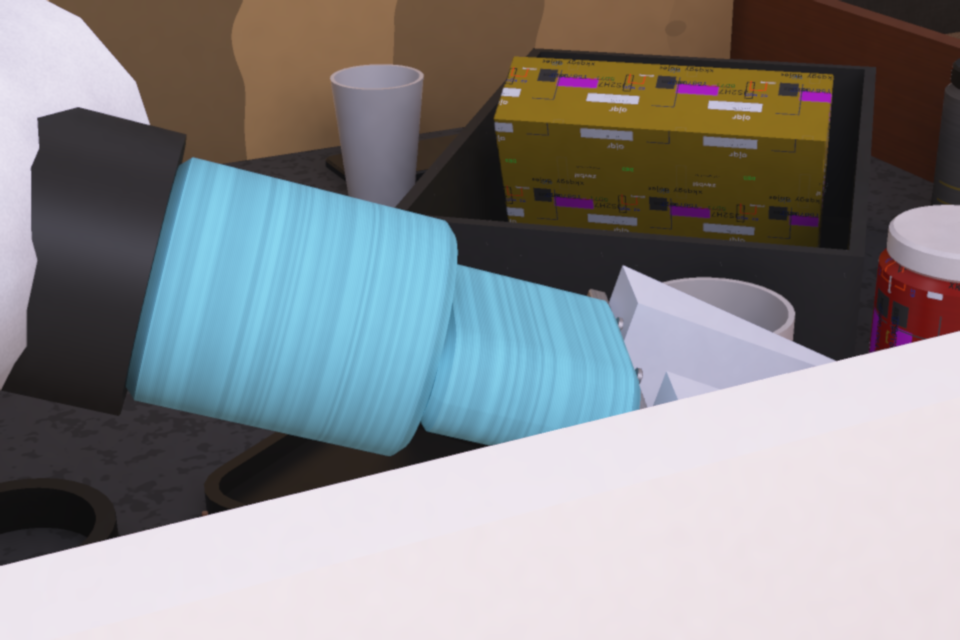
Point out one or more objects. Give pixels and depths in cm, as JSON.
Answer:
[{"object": "cup", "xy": [378, 129], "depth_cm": 114.4}]

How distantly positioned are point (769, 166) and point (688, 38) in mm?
579

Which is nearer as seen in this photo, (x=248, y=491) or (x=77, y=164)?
(x=77, y=164)

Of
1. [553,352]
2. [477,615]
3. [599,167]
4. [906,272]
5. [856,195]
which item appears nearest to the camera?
[477,615]

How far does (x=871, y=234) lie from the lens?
113.7 cm

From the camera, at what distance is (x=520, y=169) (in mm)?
961

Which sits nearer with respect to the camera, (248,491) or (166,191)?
(166,191)

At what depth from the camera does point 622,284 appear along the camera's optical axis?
0.485 metres

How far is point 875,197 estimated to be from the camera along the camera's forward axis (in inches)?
47.62

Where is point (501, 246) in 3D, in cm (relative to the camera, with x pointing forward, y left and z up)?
(83.1, -1.2, 4.1)

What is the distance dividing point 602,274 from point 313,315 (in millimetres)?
442

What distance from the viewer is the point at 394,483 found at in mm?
228

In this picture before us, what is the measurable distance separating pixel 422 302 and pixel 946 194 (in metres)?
0.768

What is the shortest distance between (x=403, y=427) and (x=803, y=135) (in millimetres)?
543

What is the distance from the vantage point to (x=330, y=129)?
4.373 feet

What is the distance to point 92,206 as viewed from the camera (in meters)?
0.382

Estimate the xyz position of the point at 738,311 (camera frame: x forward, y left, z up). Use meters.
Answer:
(0.783, -0.134, 0.004)

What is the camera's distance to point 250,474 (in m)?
0.812
